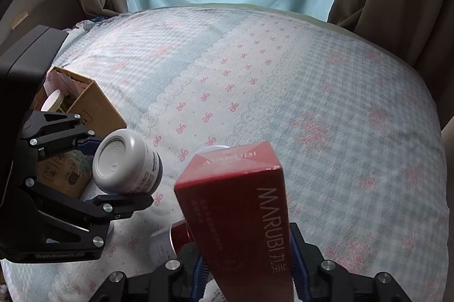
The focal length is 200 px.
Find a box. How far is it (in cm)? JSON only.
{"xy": [229, 192], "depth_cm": 6.8}
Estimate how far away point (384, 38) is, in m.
0.342
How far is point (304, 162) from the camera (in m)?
0.207
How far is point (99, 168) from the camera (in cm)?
11.3
